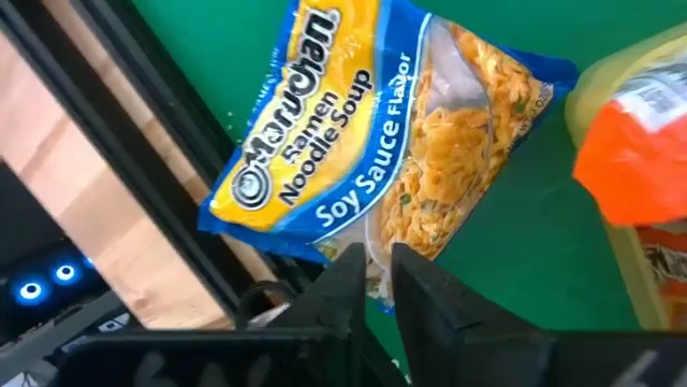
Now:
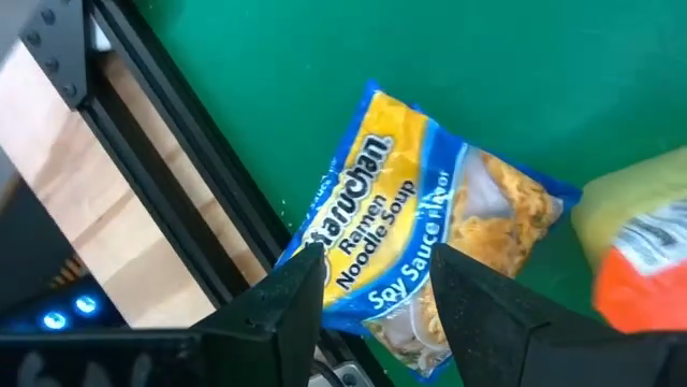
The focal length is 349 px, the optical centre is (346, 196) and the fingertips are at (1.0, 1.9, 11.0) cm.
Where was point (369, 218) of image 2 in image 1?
[316, 120]
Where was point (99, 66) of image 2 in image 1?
out of view
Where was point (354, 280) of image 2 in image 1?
[299, 193]
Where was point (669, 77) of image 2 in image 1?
out of view
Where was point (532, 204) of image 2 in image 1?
[513, 89]
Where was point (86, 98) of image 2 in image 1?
out of view
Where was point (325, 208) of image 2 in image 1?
[267, 110]
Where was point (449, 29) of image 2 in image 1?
out of view
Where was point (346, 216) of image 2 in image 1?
[290, 119]
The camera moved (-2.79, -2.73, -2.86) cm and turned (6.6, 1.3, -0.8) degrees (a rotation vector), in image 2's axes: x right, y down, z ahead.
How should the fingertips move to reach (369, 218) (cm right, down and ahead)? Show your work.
In image 1: (316, 120)
Lens distortion: small
With the camera's turn undone = (316, 120) rotated by (-6.6, -1.3, 0.8) degrees = (309, 161)
Shift in x = 309 − 369 = -60 px
Pixels from centre = 309 − 346 = -37 px
Depth = (focal length × move right − pixels from centre × move ahead) ÷ shift = (349 × (-2.79) − (-37) × (-2.86)) ÷ (-60) = (-973.71 − 105.82) ÷ (-60) = -1079.53 ÷ (-60) = 18.0 cm
Right of the camera = (x − centre x) × depth ÷ focal length = (369 − 346) × 18.0 ÷ 349 = 1.2 cm
Down from the camera = (y − centre y) × depth ÷ focal length = (218 − 196) × 18.0 ÷ 349 = 1.1 cm
Offset = (right, down, depth) − fingertips = (1.2, 1.1, 18.0) − (1.0, 1.9, 11.0) = (0.2, -0.8, 7.0) cm
Between the fingers? no
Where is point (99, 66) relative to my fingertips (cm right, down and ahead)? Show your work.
In image 1: out of view, so can't triangulate
Depth by eye ≈ 22.2 cm
Right of the camera ≈ -16.0 cm
Down from the camera ≈ -8.4 cm
Offset = (right, down, depth) − fingertips = (-16.0, -8.4, 22.2) − (1.0, 1.9, 11.0) = (-17.0, -10.3, 11.2) cm
Between the fingers? no
